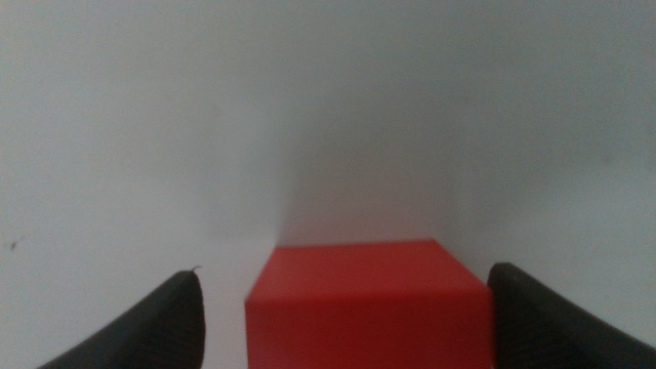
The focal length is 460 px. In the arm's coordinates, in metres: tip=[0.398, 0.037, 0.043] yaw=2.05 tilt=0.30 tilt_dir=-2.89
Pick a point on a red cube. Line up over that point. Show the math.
Red cube: pixel (364, 301)
Where the gripper would land: (343, 305)
Offset right in the image ≈ 0.004 m
Offset up in the image ≈ 0.005 m
Image right, in the arm's axes = (cos(yaw), sin(yaw)) = (cos(2.05), sin(2.05)) = (-0.461, 0.887)
Image up, in the arm's axes = (-sin(yaw), cos(yaw)) = (-0.887, -0.461)
Move = offset right * image right + offset up * image up = 0.004 * (-0.461, 0.887) + 0.005 * (-0.887, -0.461) = (-0.006, 0.001) m
Goal = tip + move = (0.398, 0.037) + (-0.006, 0.001) = (0.392, 0.038) m
Length of the move = sqrt((-0.006)^2 + 0.001^2) = 0.006 m
Lined up before moving (within 0.02 m)? 0.006 < 0.02, so yes
